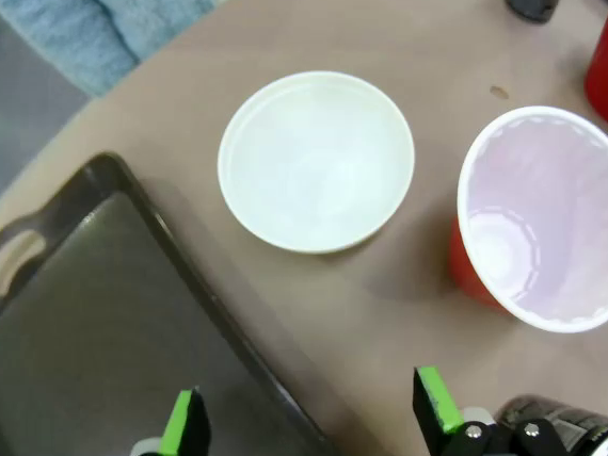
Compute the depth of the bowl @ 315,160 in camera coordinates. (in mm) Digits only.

254

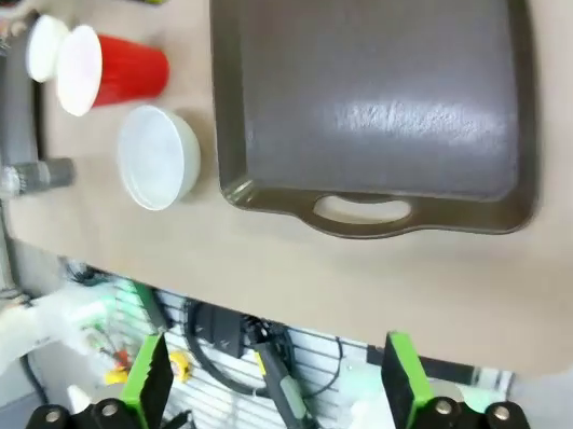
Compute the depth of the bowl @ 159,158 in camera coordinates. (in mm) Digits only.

439

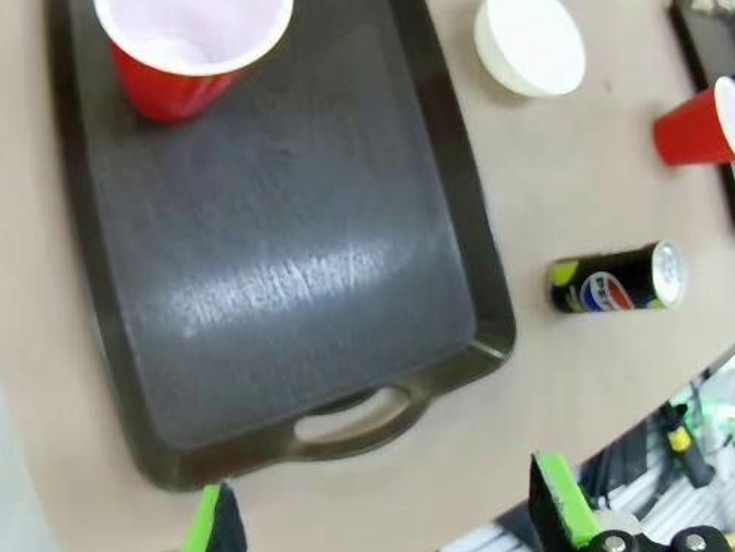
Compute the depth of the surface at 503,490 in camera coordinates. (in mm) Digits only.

428

